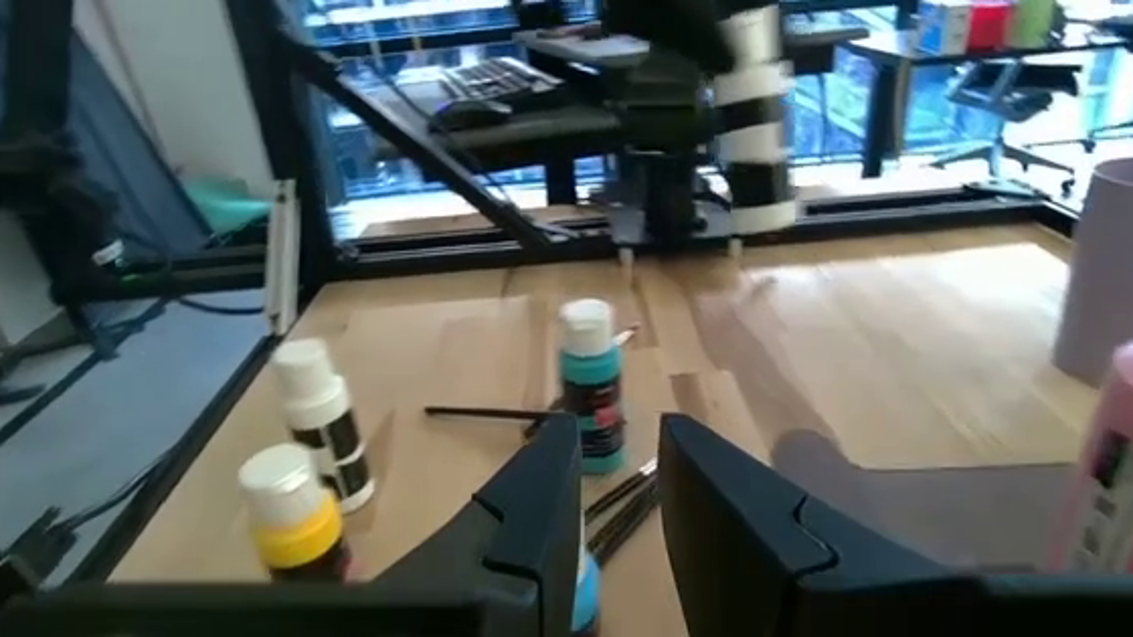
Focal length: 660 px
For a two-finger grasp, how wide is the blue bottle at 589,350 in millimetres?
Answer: 31
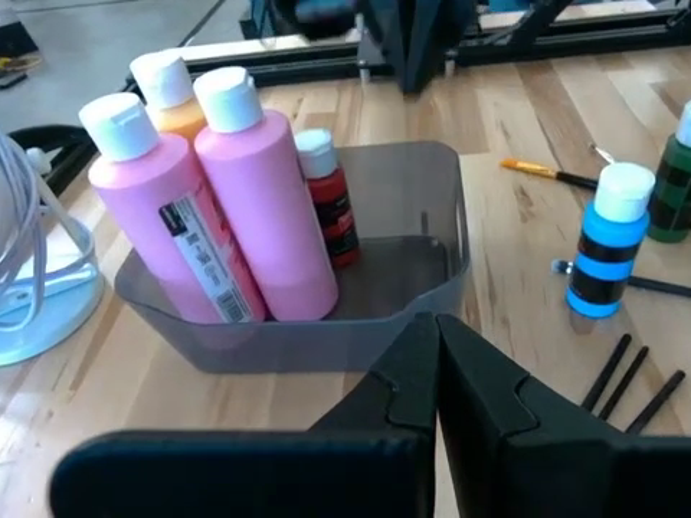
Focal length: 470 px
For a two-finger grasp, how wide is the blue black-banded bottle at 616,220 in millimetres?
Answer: 30
